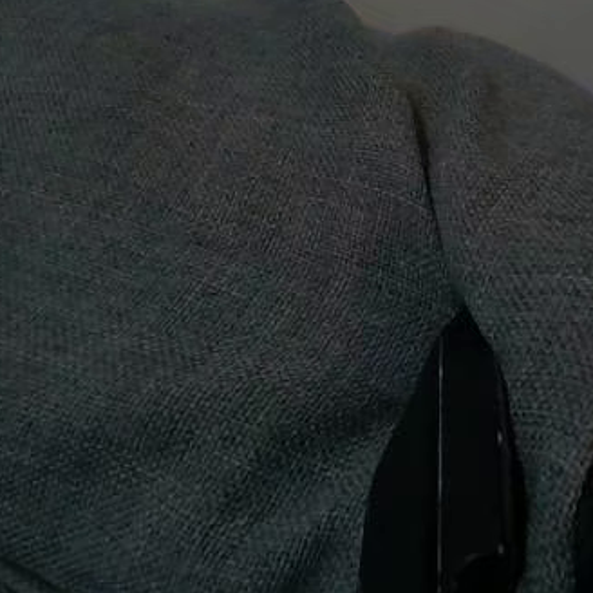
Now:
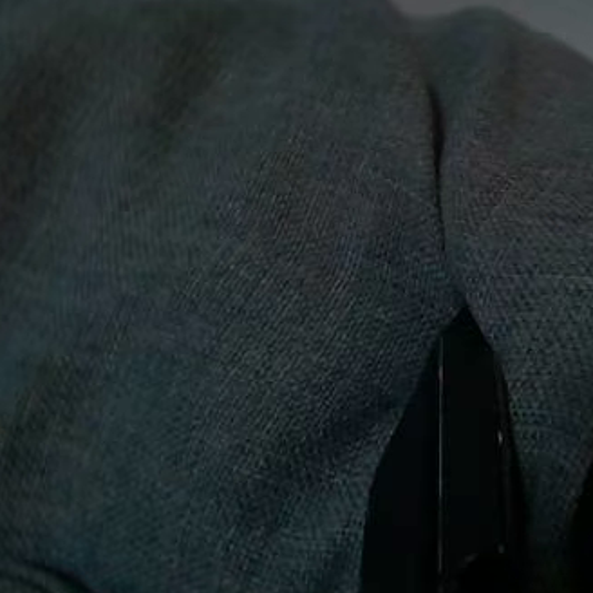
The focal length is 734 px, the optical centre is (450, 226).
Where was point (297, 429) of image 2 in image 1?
moved
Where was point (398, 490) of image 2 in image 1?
on the gripper
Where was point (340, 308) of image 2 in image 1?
moved
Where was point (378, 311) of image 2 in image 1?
moved
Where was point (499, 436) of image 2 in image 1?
on the gripper
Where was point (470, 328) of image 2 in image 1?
on the gripper
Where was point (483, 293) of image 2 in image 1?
on the gripper
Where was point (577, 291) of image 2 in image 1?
on the gripper
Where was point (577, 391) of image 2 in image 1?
on the gripper
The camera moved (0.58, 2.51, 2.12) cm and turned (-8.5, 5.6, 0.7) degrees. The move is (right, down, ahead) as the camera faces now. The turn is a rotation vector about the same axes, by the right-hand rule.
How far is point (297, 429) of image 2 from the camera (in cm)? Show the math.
Same point in image 1: it moved, so can't triangulate
Depth by eye ~ 9.1 cm
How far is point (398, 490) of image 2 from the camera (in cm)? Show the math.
Same point in image 1: it moves with the camera, so can't triangulate
Depth by eye ~ 7.3 cm
